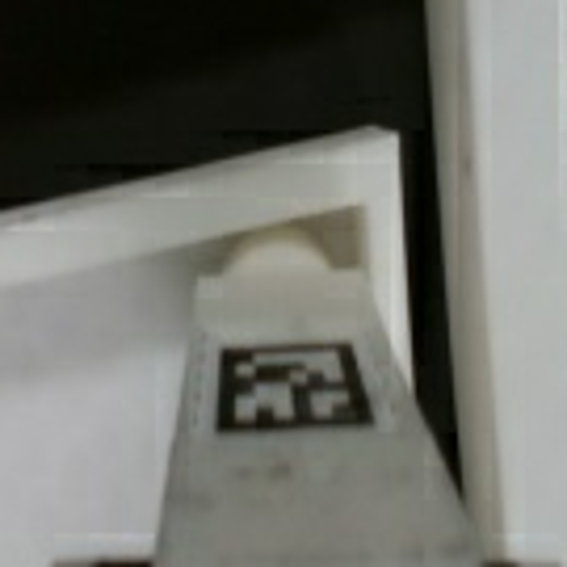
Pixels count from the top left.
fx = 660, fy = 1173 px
Prompt: Is the distance from the camera to pixel (x=451, y=413) greater than the distance to pixel (x=338, y=149)?
A: No B: Yes
Response: B

Prompt: What is the distance between the camera and pixel (x=321, y=18)?
A: 150 mm B: 74 mm
Response: A

Prompt: Need the farther of pixel (x=14, y=77) and pixel (x=506, y=174) from the camera.
A: pixel (x=506, y=174) B: pixel (x=14, y=77)
Response: B

